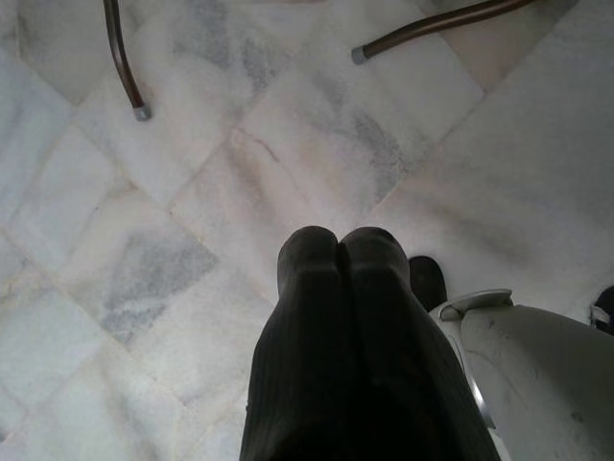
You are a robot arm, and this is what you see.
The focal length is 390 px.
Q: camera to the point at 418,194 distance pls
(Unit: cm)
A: 61.5 cm.
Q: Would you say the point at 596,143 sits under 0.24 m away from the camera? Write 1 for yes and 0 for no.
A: 0
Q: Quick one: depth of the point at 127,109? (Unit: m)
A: 0.700 m.
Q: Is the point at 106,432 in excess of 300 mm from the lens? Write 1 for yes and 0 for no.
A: 1
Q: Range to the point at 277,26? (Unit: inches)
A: 25.9 in.
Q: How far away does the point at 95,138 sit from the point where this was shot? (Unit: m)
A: 0.711 m.
